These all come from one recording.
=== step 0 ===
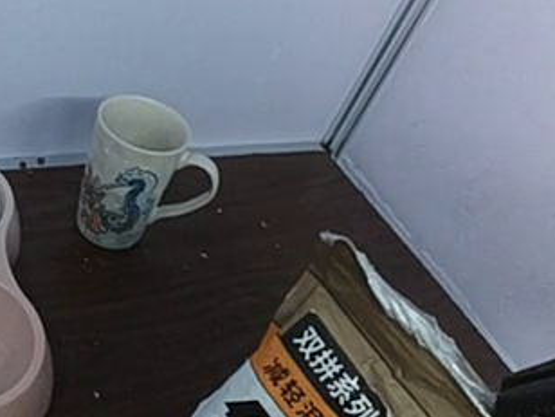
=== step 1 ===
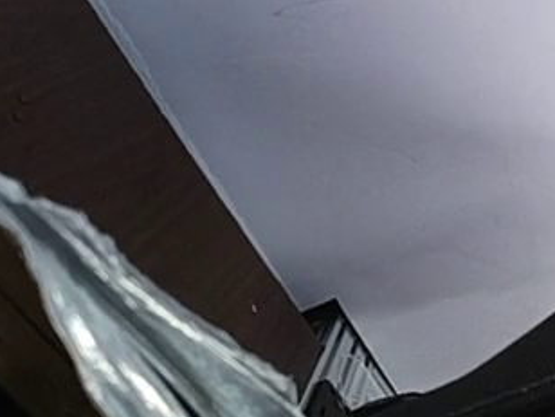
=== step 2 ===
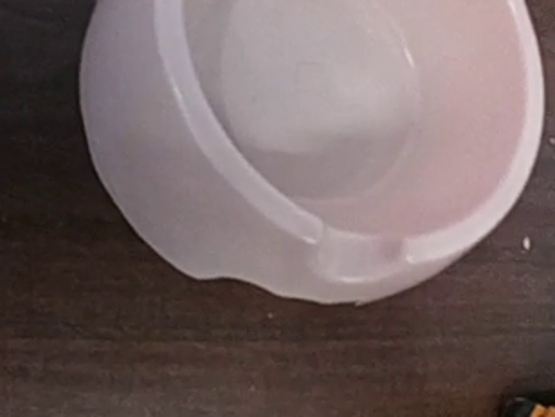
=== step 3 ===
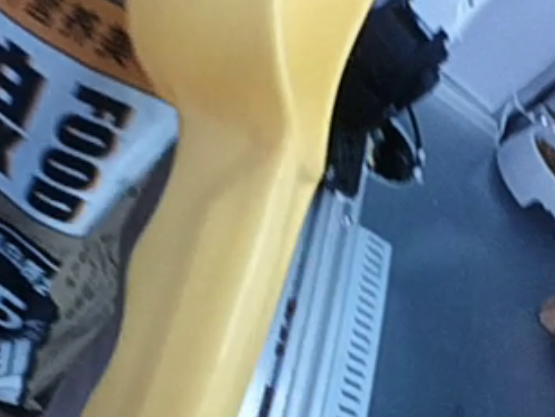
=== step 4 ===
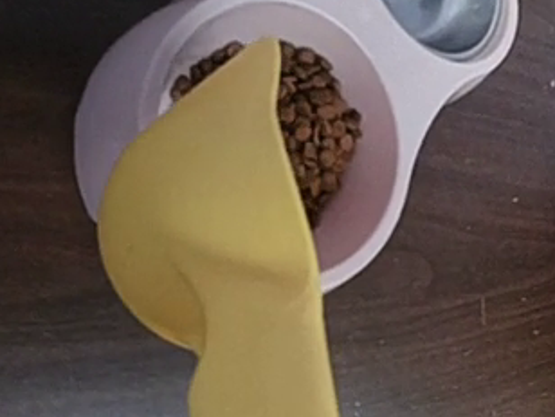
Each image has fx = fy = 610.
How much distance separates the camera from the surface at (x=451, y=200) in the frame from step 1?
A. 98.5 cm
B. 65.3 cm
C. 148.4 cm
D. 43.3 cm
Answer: B.
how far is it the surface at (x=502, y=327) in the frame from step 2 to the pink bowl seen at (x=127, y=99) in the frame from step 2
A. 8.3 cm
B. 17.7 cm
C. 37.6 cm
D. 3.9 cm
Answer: B.
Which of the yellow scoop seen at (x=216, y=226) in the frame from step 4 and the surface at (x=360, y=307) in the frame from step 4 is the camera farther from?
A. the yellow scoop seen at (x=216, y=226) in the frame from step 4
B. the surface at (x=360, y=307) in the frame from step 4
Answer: B.
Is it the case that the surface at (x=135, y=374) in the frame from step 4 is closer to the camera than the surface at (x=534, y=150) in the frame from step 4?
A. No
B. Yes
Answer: B.
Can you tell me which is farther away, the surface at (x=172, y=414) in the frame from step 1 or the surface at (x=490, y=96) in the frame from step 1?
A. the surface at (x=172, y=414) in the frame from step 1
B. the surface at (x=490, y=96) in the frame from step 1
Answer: B.
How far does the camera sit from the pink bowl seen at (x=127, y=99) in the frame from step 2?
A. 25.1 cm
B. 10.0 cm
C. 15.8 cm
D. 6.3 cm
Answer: C.
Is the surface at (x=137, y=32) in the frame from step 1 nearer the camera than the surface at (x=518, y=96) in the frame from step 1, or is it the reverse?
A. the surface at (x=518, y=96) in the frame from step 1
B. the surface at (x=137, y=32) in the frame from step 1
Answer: A.
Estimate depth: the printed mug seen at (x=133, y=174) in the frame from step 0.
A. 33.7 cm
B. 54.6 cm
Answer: B.
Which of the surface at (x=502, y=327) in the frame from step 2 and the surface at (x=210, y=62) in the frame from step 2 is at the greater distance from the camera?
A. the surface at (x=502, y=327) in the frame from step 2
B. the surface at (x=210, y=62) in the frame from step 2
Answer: A.
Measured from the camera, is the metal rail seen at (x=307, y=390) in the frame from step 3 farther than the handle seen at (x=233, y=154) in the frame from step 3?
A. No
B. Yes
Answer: B.
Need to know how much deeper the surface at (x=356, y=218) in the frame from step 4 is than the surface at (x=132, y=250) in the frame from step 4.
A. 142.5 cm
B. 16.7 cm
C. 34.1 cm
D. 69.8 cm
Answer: B.
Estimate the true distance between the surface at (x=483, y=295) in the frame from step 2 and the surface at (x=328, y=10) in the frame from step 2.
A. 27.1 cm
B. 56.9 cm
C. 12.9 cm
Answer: C.
